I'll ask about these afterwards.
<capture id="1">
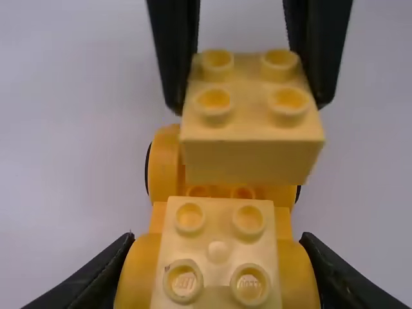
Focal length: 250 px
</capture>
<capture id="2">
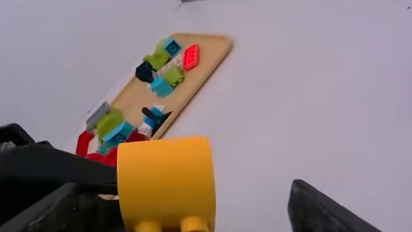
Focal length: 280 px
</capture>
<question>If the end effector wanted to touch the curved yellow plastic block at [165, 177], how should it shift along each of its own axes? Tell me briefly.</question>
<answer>Head 6mm left, 8mm up and 0mm forward.</answer>
